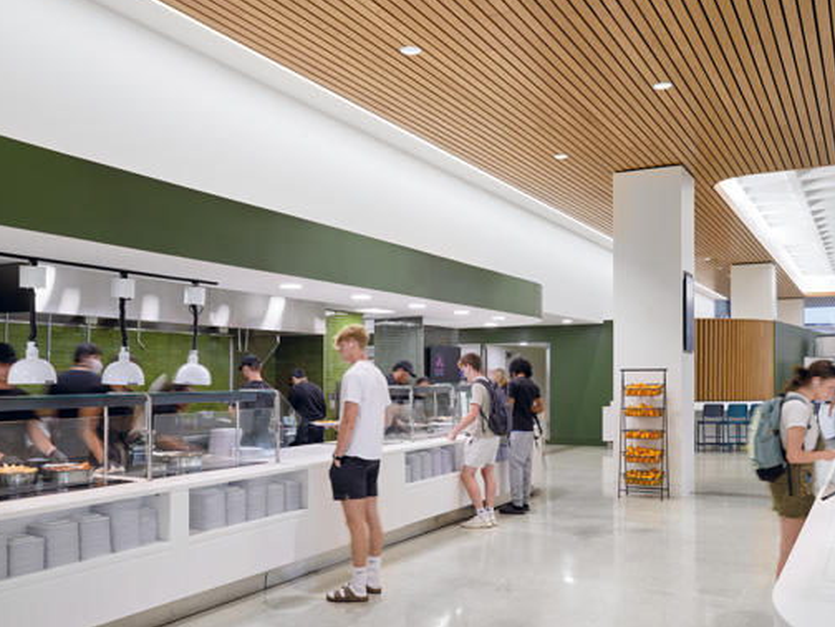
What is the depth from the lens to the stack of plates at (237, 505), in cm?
466.4
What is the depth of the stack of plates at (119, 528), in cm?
398.8
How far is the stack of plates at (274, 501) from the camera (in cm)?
498.0
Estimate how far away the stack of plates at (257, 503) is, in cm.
482.0
